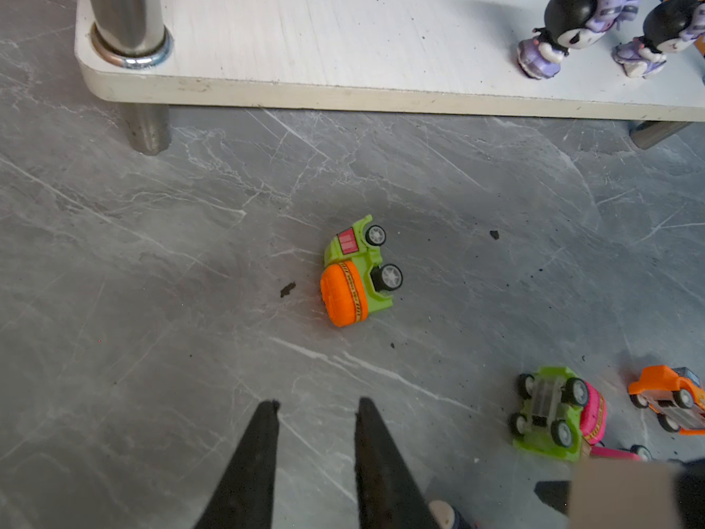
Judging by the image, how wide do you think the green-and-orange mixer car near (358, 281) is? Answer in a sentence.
Measured across, the green-and-orange mixer car near (358, 281) comes to 0.035 m.
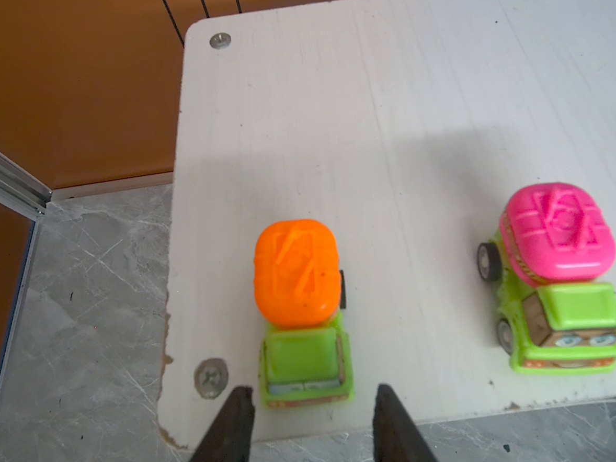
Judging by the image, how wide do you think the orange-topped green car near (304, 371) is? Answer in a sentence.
Measured across, the orange-topped green car near (304, 371) comes to 0.022 m.
